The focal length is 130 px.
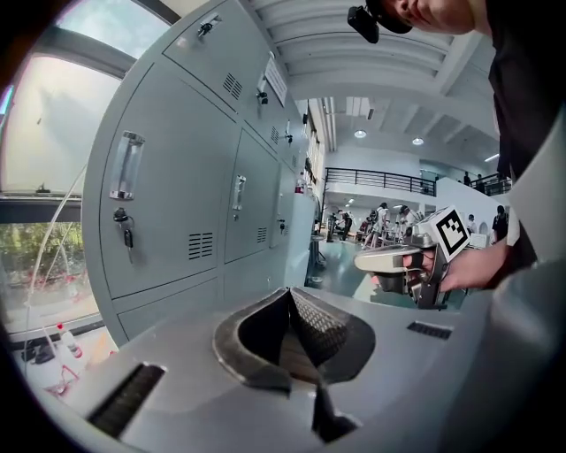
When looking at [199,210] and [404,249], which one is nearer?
[404,249]

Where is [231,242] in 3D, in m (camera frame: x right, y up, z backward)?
(-0.166, -0.053, -0.390)

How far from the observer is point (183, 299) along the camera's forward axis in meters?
0.24

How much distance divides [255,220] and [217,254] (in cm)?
19.7

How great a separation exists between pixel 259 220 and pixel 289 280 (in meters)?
0.60

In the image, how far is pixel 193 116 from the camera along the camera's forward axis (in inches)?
7.90

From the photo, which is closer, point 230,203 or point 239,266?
point 230,203

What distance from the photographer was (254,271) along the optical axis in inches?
21.18

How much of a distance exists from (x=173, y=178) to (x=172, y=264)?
0.17 m

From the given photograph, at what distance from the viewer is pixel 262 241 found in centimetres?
57.0

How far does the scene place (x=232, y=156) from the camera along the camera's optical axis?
0.34 metres

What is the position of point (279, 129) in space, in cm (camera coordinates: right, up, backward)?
(-3.1, 46.0, -55.7)

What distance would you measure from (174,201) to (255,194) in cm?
28.8

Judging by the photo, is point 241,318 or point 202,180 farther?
point 202,180

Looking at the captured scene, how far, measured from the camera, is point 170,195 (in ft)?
0.67

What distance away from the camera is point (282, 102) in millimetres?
525

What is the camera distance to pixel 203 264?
0.985 feet

